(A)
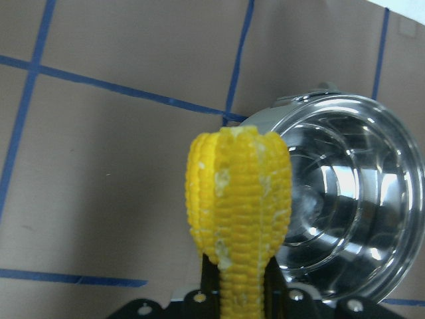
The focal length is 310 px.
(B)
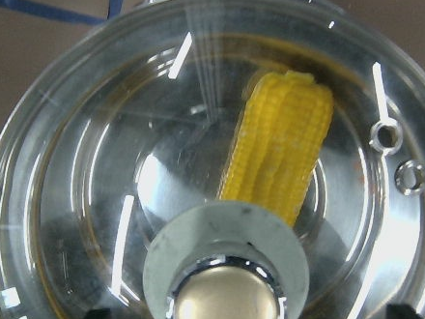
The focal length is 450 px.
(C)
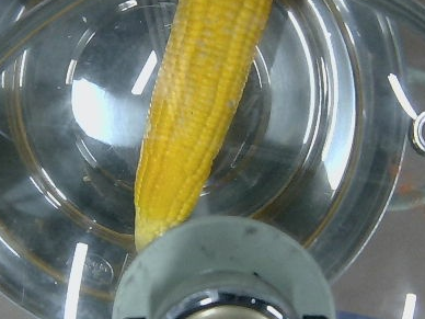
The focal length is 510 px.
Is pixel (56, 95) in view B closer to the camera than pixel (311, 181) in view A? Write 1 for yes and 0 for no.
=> 1
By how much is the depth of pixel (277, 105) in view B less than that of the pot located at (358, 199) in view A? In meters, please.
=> 0.155
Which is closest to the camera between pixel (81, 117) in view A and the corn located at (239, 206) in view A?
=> corn located at (239, 206) in view A
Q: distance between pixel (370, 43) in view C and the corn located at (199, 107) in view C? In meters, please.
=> 0.091
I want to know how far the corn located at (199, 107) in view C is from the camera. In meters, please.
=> 0.276
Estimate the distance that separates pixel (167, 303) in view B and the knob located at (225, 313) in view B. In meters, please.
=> 0.022
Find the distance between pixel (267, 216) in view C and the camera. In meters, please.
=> 0.329
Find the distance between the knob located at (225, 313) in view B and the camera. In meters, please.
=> 0.160
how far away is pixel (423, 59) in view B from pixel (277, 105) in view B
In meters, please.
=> 0.154
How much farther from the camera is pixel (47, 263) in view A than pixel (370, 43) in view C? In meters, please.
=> 0.122
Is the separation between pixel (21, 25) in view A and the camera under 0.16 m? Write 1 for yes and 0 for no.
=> 0
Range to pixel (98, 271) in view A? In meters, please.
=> 0.383
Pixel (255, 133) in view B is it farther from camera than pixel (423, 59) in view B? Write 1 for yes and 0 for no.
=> 0
